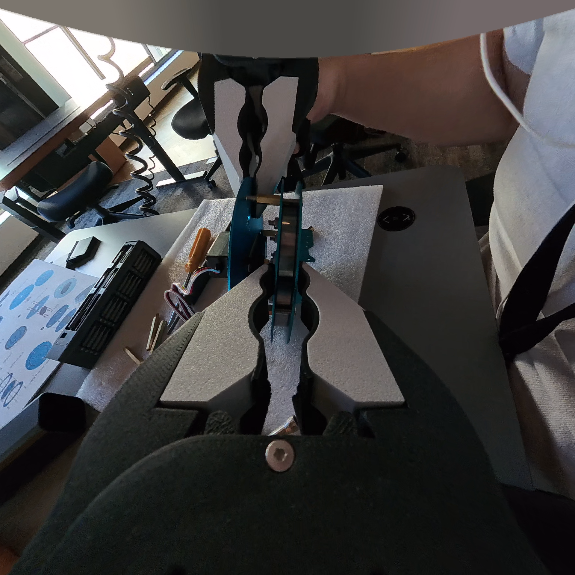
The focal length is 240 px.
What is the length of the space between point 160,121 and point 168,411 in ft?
15.107

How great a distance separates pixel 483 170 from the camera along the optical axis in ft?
3.630

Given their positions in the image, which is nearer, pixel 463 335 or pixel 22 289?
pixel 463 335

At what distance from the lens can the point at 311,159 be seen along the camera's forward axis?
3.420 feet

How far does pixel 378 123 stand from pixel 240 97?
0.169 m

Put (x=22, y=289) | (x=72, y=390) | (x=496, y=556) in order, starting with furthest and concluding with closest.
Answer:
(x=22, y=289) → (x=72, y=390) → (x=496, y=556)

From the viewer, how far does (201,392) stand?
6.7 cm

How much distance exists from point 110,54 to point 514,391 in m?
0.874

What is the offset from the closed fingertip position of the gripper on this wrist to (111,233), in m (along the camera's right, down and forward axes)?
(-0.343, -0.091, 0.319)

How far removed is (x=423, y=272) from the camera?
208 mm

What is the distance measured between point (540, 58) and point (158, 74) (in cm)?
543.6

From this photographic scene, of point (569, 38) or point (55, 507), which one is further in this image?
point (569, 38)

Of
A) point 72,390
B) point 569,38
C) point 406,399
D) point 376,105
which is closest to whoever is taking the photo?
point 406,399

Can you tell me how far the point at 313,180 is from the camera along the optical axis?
150.6cm

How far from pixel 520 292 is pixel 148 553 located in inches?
7.52

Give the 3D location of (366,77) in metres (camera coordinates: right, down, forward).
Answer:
(0.078, -0.209, 0.239)

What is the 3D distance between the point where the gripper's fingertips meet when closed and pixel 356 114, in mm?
221

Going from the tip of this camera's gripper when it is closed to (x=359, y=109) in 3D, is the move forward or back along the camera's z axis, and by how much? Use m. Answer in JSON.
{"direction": "forward", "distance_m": 0.105}

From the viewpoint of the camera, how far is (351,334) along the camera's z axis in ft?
0.278

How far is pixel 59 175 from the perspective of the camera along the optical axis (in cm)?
109.9

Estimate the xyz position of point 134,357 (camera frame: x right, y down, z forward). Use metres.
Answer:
(-0.165, 0.075, 0.262)

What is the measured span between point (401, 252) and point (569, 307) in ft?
0.393

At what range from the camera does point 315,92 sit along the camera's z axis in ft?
0.565

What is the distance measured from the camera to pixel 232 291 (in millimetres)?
108

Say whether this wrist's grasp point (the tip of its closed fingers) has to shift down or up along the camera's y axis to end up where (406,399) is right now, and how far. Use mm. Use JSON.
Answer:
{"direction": "down", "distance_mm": 44}

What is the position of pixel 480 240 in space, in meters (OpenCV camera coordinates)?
(0.173, -0.042, 0.216)

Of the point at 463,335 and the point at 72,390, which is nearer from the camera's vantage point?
the point at 463,335
